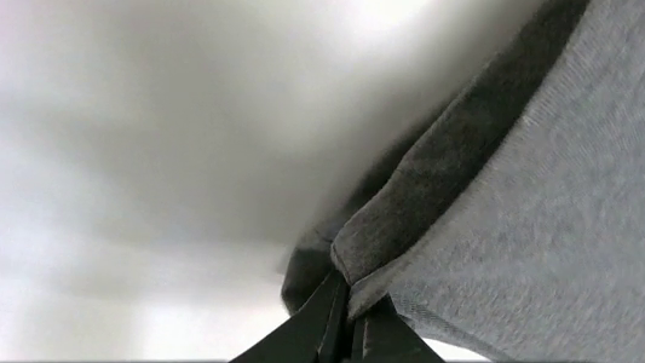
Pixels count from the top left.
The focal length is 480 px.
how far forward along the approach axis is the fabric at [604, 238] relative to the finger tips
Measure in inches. 1.1 in
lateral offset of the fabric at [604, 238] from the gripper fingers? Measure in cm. right by 9.0 cm
